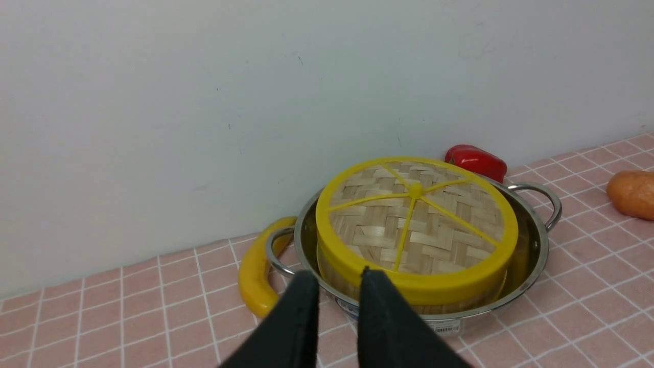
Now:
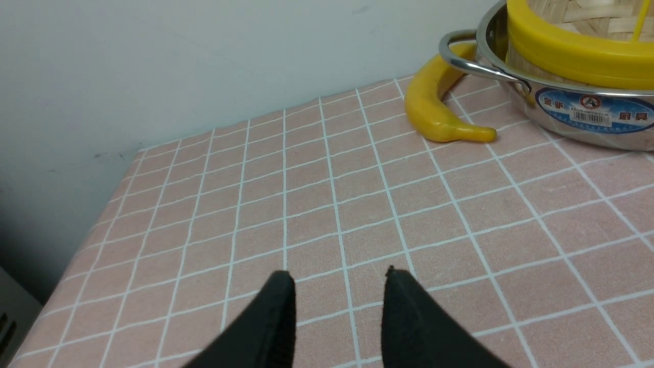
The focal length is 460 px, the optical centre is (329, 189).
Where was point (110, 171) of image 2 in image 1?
out of view
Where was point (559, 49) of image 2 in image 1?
[349, 268]
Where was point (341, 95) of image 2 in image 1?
[180, 255]
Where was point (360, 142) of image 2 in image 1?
[197, 314]
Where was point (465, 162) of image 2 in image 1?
hidden
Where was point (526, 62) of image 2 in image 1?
[329, 266]
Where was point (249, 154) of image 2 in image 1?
[83, 325]
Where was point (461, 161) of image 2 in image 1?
hidden
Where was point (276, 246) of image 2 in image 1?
out of view
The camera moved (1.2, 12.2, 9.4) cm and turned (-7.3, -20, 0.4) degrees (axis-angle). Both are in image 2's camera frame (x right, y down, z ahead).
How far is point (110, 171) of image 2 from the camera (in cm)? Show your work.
Match in image 1: out of view, so can't triangulate
Estimated depth ≈ 63.2 cm
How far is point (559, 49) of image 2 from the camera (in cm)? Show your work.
Match in image 1: (349, 268)
Lens distortion: small
Without the rotation = (349, 268) rotated by (7.3, 20, -0.4) degrees = (519, 211)
Shift in y = 211 - 49 = 162 px
Pixels from centre = 211 - 189 = 22 px
Depth = (focal length × move down - pixels from centre × move ahead) / shift = (460 × 12.2 - 22 × 9.4) / 162 = (5612 - 206.8) / 162 = 5405.2 / 162 = 33.4 cm
